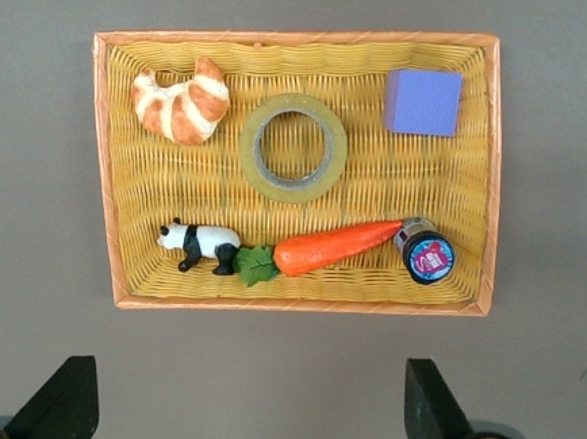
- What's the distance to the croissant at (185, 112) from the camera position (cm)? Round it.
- around 53 centimetres
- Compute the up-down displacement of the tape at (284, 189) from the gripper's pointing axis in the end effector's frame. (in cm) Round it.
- up: 3 centimetres
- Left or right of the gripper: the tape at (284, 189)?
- right
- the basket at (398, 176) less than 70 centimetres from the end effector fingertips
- yes
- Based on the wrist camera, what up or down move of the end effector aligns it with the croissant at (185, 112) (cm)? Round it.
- up: 11 centimetres
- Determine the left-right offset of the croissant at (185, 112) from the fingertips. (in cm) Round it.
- left: 9 centimetres
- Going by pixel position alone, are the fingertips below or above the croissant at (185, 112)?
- below
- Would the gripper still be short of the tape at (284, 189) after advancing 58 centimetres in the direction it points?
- no
